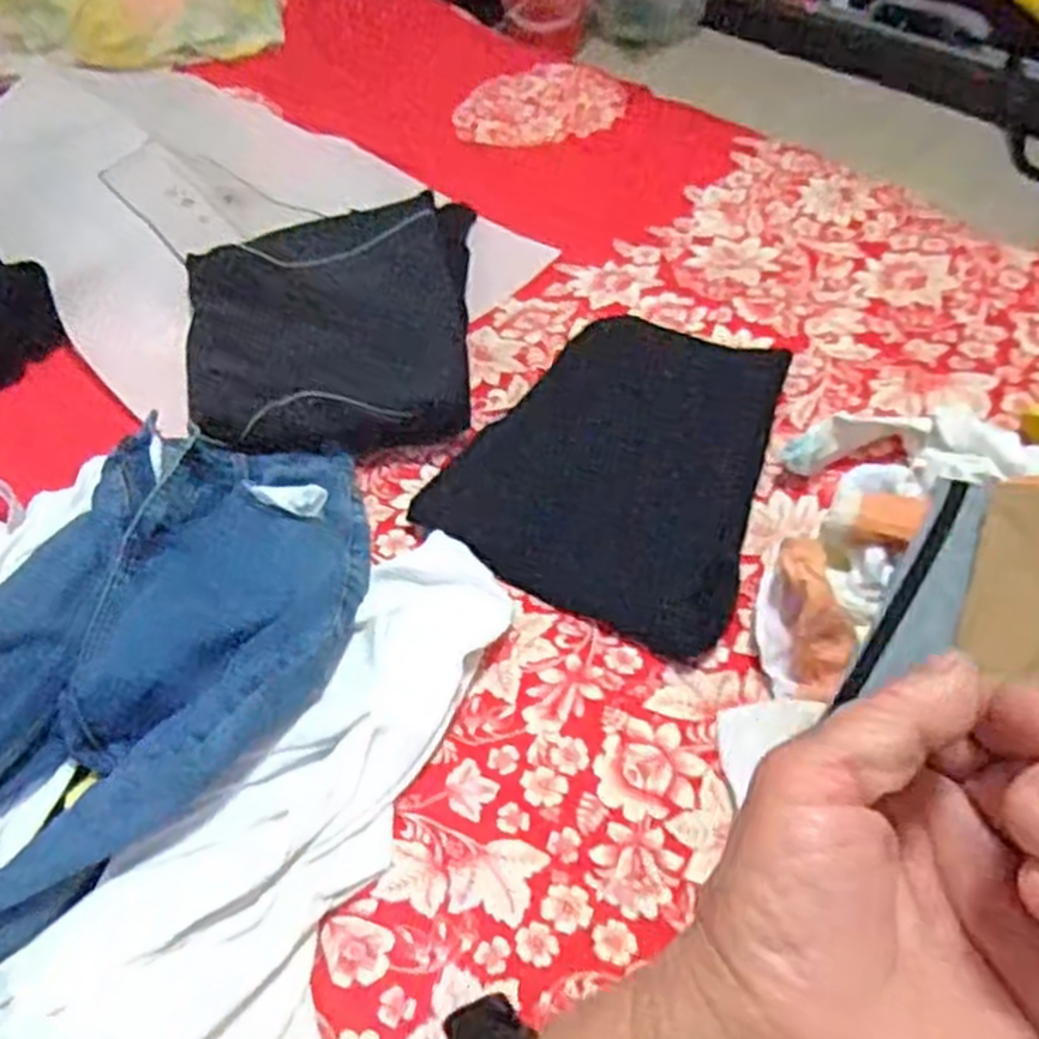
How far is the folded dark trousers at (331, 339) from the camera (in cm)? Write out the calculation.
Opposite edges: (189, 323), (467, 323)
Real size ≈ 26.7 cm
Size in the image = 467 − 189 = 278 px
Focal length ≈ 960 px
Distance from the camera = focal length × real size ÷ size in the image = 960 × 26.7 ÷ 278 = 92.2 cm
